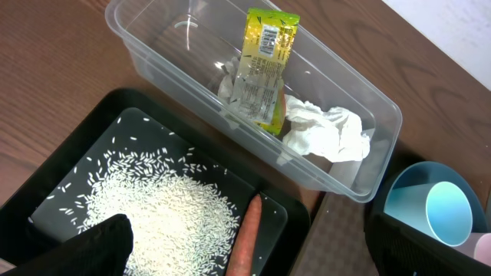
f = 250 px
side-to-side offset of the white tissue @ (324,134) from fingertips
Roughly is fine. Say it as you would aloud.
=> right by ten centimetres
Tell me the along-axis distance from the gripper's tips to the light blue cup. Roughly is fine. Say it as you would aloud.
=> sixteen centimetres
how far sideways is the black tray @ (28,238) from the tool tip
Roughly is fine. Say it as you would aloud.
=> left by twenty-two centimetres
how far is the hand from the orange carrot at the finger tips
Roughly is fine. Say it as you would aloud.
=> twenty-one centimetres
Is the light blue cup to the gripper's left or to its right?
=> right
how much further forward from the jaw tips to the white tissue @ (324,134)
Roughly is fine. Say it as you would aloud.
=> twenty-one centimetres
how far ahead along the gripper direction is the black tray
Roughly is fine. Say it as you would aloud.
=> ten centimetres
